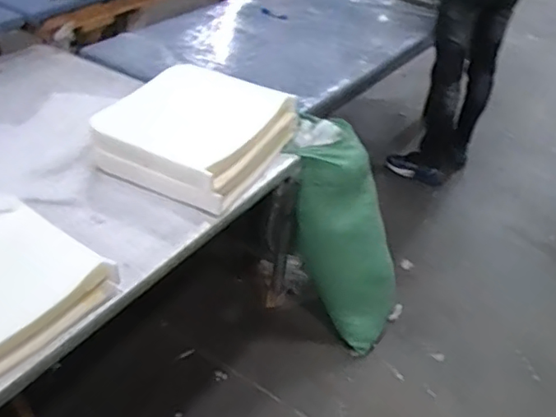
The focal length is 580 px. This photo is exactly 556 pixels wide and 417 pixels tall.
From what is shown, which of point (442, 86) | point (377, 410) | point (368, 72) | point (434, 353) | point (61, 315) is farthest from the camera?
point (442, 86)

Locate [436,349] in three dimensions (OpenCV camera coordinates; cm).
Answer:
(53.1, 47.5, 198.2)

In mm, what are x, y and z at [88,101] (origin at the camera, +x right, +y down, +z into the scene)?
(-555, -313, 1680)

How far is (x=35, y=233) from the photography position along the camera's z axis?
1.328 m

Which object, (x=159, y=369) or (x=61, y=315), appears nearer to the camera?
(x=61, y=315)

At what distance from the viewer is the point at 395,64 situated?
2.335 metres

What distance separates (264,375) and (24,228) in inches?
32.98

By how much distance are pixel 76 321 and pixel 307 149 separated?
33.18 inches

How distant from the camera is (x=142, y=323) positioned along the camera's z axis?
6.156ft

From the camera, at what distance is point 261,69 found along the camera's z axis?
7.091 ft

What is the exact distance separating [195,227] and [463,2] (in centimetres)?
165.9

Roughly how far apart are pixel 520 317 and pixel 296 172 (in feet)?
3.407

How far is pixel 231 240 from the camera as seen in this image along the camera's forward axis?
1.959 meters

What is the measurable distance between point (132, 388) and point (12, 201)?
2.527ft

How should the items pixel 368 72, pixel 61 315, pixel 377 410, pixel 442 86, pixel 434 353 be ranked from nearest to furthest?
pixel 61 315, pixel 377 410, pixel 434 353, pixel 368 72, pixel 442 86

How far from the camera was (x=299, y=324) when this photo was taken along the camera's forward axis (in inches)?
79.24

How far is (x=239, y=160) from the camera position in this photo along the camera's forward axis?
1.518 meters

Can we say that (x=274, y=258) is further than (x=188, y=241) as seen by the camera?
Yes

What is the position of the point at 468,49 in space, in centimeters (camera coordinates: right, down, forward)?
(81.7, -68.3, 253.8)

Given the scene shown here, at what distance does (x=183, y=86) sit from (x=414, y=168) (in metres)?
1.483

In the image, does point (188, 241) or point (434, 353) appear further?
point (434, 353)

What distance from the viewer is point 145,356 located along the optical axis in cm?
185.6

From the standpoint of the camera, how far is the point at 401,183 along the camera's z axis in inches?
112.47
